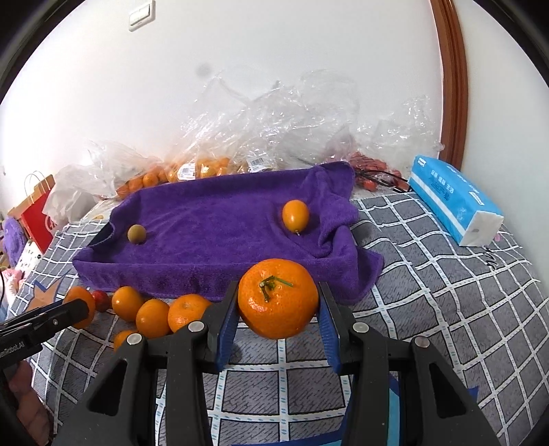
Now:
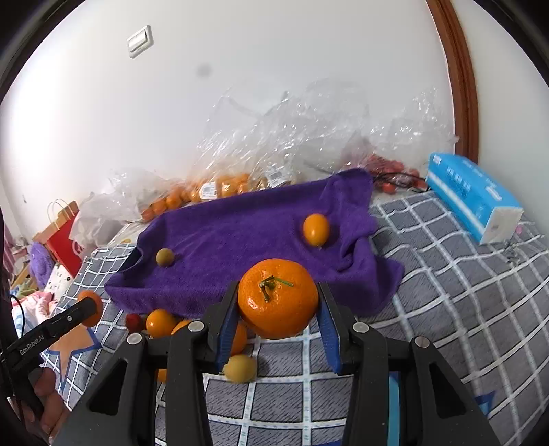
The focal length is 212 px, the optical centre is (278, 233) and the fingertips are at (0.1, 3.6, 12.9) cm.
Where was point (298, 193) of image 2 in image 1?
[279, 179]
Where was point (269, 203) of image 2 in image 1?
[248, 188]
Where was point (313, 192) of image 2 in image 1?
[294, 181]
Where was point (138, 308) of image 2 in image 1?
[105, 285]
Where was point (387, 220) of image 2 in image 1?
[367, 214]
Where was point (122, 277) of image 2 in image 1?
[91, 252]
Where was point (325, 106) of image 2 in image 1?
[317, 97]
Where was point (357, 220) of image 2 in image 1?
[339, 208]
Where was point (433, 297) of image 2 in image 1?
[414, 291]
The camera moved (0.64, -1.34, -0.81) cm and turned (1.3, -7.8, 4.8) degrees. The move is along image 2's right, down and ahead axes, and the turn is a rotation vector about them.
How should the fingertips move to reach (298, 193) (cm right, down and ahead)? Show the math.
In image 1: (279, 179)
Lens distortion: small
Without the rotation = (279, 179) rotated by (-1.3, 7.8, -4.8) degrees = (304, 183)
Disparity in y = 183 - 193 = -10 px
Pixels from centre = 183 - 233 = -50 px
Depth = (focal length * move down - pixels from centre * move ahead) / disparity = (212 * (-1.34) - (-50) * (-0.81)) / (-10) = (-284.08 - 40.5) / (-10) = -324.58 / (-10) = 32.5 cm
Right of the camera: about 3.1 cm
Down from the camera: about -6.3 cm
Offset = (right, down, depth) - fingertips = (3.1, -6.3, 32.5) - (0.1, 3.6, 12.9) = (3.0, -9.9, 19.6) cm
Between the fingers? no
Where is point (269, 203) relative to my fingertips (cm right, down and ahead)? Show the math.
In image 1: (248, 188)
Lens distortion: small
Without the rotation = (248, 188) rotated by (-1.3, 7.8, -4.8) degrees = (274, 195)
Disparity in y = 195 - 203 = -8 px, too small to triangulate
Estimated depth: about 34.1 cm
Right of the camera = (x - centre x) * depth / focal length = (269 - 278) * 34.1 / 212 = -1.4 cm
Down from the camera = (y - centre y) * depth / focal length = (203 - 233) * 34.1 / 212 = -4.8 cm
Offset = (right, down, depth) - fingertips = (-1.4, -4.8, 34.1) - (0.1, 3.6, 12.9) = (-1.5, -8.4, 21.2) cm
Between the fingers? no
